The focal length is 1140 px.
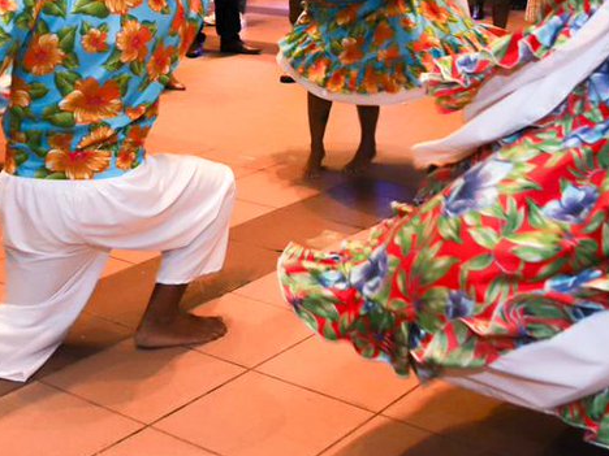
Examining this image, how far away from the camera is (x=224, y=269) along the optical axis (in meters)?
3.97

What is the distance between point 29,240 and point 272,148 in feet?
8.62

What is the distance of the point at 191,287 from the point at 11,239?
0.94 metres

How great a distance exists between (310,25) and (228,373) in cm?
202

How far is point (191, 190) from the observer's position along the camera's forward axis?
10.4 feet

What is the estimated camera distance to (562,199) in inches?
83.4

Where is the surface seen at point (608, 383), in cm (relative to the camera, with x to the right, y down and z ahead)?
(55, 28, 210)

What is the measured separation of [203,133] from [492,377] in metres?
3.83

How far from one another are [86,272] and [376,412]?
34.6 inches

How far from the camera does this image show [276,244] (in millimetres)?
4226

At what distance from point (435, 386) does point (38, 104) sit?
4.26 feet

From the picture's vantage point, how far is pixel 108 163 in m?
2.99

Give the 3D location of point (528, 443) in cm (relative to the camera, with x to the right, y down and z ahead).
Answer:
(55, 52, 285)

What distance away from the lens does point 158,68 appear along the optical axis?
10.00ft

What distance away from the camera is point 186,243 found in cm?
324

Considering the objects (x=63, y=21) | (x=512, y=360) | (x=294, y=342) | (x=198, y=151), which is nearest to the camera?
(x=512, y=360)

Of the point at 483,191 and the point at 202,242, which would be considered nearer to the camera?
the point at 483,191

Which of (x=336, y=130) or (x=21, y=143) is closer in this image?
(x=21, y=143)

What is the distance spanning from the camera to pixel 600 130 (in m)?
2.16

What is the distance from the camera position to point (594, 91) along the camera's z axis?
217 centimetres

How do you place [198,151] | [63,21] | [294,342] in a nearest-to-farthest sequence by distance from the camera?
1. [63,21]
2. [294,342]
3. [198,151]

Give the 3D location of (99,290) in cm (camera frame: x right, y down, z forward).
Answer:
(-68, 20, 380)

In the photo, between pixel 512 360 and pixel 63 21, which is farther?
pixel 63 21
